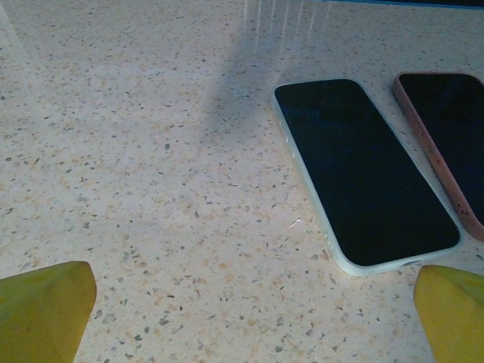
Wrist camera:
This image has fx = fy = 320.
fingertip plane to the pale-rimmed slab at pixel (364, 174): 10.5 centimeters.
the pink-rimmed slab at pixel (467, 144) depth estimate: 21.6 centimeters.
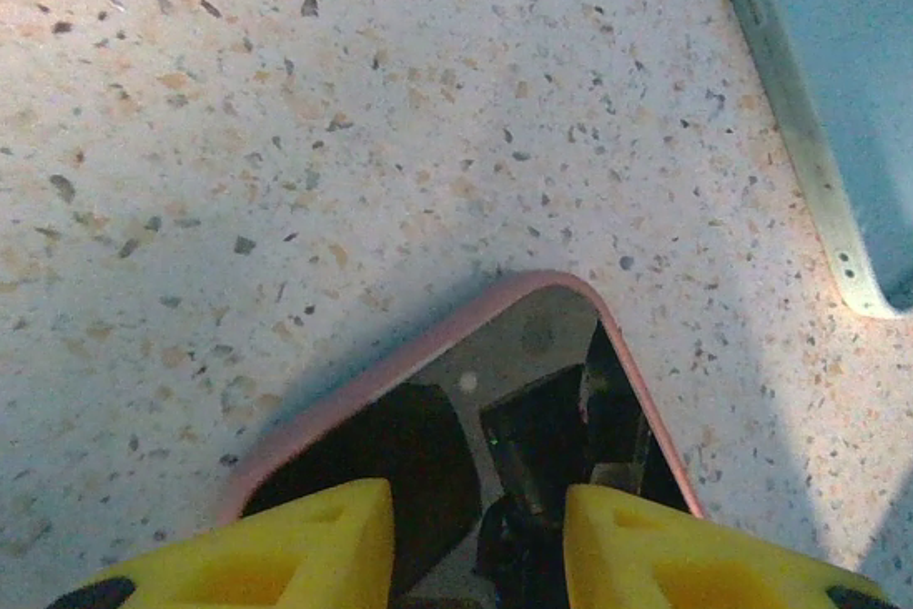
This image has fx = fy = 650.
fingertip plane to the grey-blue case at pixel (868, 64): 10.3 centimeters.
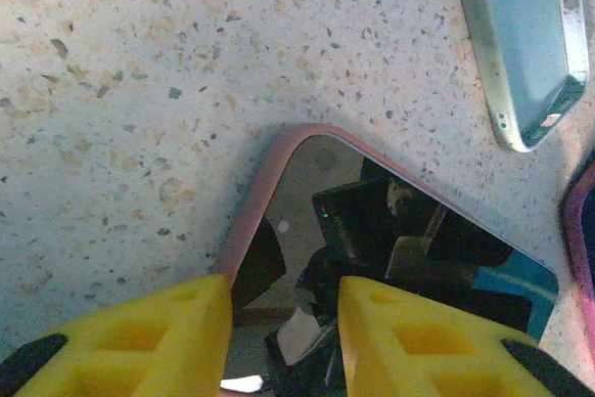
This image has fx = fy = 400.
fingertip plane to the pale blue plastic phone case at pixel (522, 8): 11.7 centimeters.
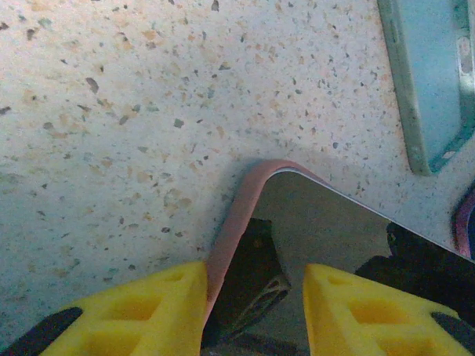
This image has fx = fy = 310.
fingertip plane to the pink phone case at pixel (234, 223): 1.3 centimeters.
